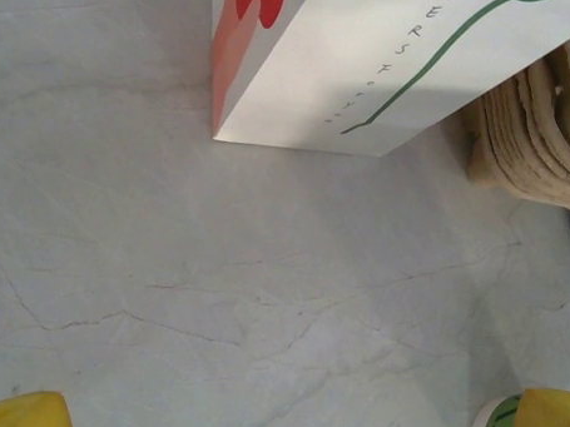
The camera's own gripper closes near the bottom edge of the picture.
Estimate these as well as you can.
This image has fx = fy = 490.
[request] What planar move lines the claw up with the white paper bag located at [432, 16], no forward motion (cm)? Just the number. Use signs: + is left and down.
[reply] (-5.2, -6.4)
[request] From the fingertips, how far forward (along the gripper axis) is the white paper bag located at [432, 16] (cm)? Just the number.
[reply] 12.3
